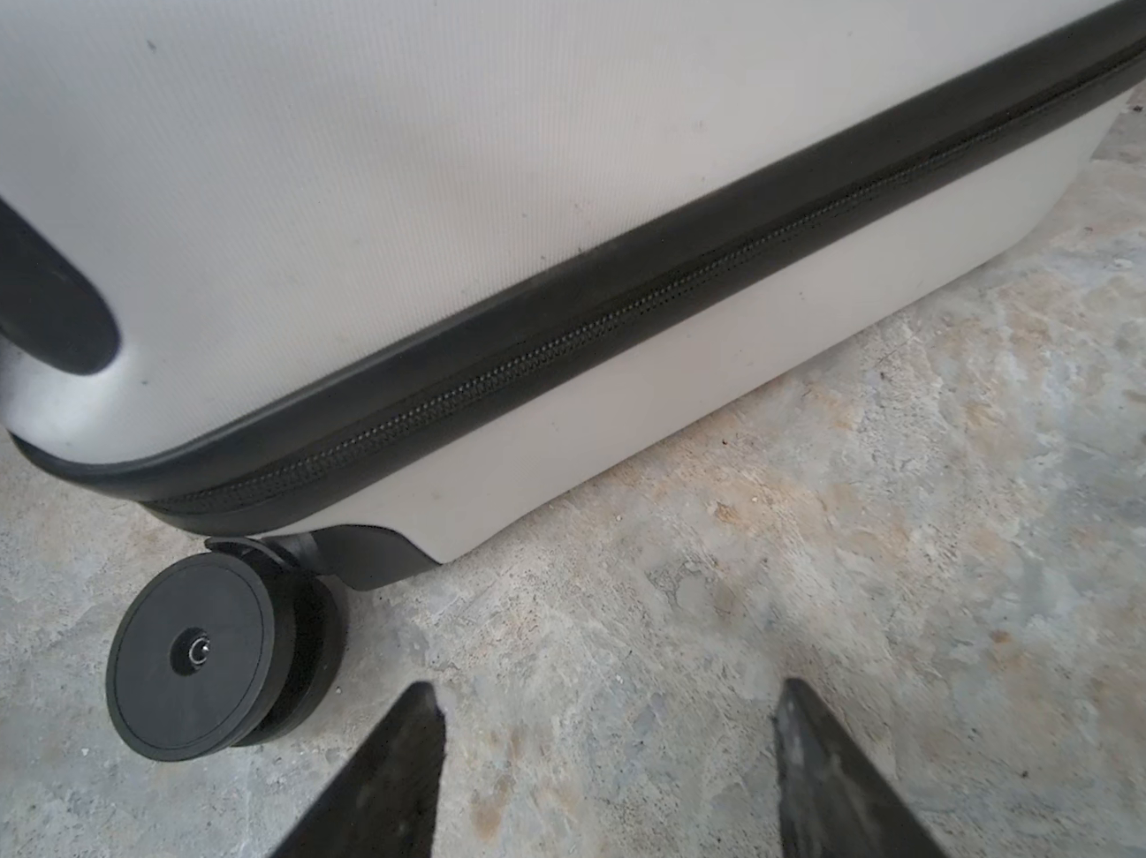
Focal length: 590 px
**Question:** Which way should I push the luggage to get it farther from the black spinner wheel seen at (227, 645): left or right, from the camera's view?
**Answer:** right

**Question:** Which side of the black spinner wheel would I tap, left or right as seen in the image, to move it farther from the luggage?
**Answer:** right

**Question:** If the photo is rotated 90 degrees clockwise, which ends up farther right: the black spinner wheel or the luggage?
**Answer:** the luggage

**Question:** In a depth visualization where nearer surfaces are drawn brighter, which would appear darker, the black spinner wheel or the luggage?
**Answer:** the black spinner wheel

